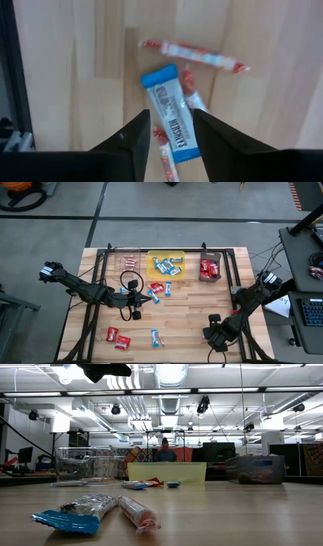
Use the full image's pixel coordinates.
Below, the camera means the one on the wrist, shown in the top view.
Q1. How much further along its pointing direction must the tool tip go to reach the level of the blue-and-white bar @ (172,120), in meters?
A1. 0.035 meters

